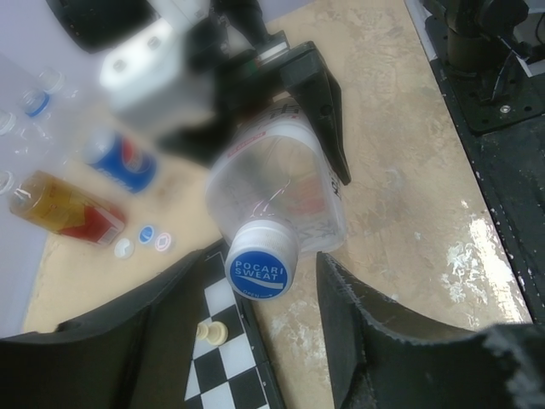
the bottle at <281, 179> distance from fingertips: 4.9 cm
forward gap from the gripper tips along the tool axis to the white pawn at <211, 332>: 5.6 cm
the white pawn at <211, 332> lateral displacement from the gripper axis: left 6.2 cm
